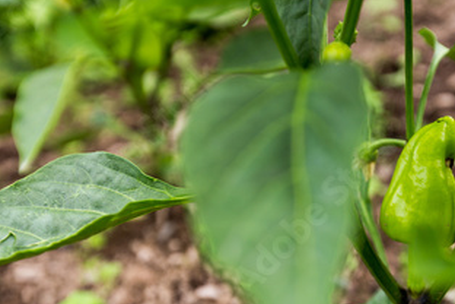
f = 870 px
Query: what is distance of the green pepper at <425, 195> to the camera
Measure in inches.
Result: Approx. 15.6 inches
